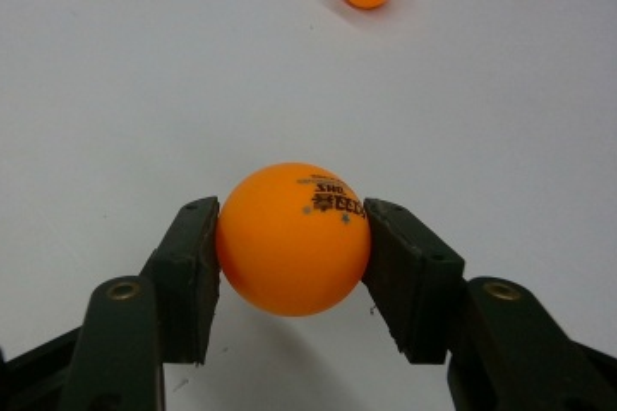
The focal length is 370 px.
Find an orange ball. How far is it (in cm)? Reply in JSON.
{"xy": [292, 230], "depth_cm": 7.6}
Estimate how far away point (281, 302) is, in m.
0.080
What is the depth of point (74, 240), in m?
0.151
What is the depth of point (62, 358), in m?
0.066
